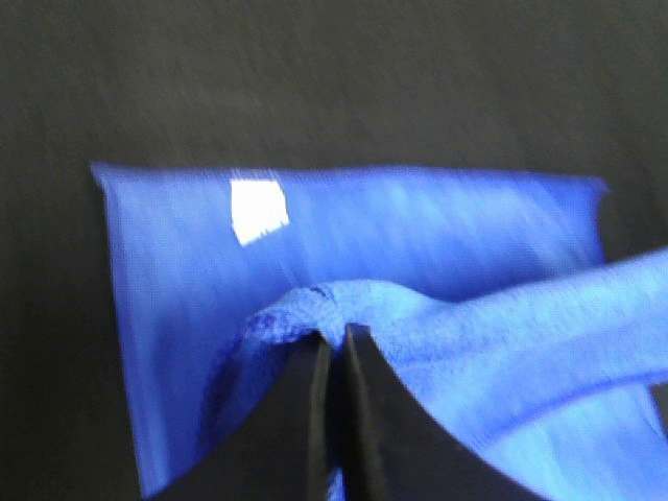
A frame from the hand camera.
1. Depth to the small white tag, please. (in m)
0.251 metres.
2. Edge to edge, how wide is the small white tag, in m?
Around 0.028 metres, I'd say.
